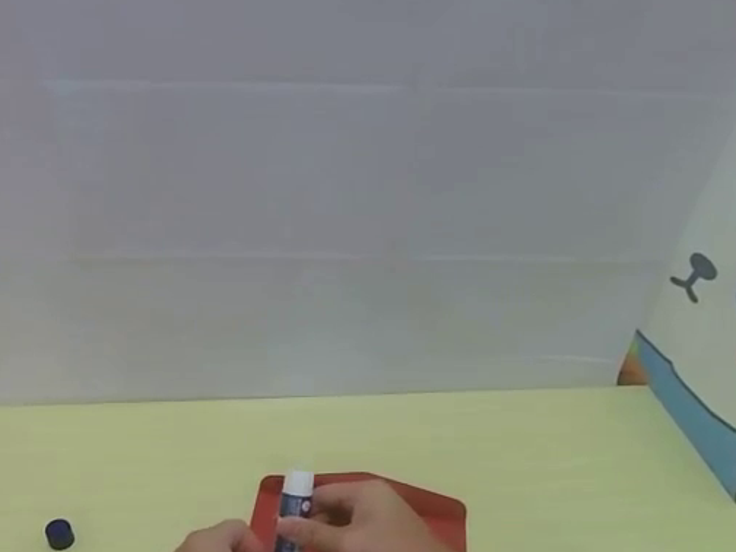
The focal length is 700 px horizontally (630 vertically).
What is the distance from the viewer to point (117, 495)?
0.658m

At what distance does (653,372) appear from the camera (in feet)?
2.951

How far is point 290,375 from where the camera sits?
0.787 metres

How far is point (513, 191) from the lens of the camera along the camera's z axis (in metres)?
0.760

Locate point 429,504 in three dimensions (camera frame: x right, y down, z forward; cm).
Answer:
(6.3, 26.0, 70.7)

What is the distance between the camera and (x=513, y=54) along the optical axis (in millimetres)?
703

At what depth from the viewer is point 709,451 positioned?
2.652 ft

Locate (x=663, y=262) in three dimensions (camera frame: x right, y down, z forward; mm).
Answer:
(322, -11, 854)

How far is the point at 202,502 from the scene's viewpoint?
26.35 inches

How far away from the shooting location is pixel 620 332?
35.29 inches

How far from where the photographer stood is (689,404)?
84.6 cm
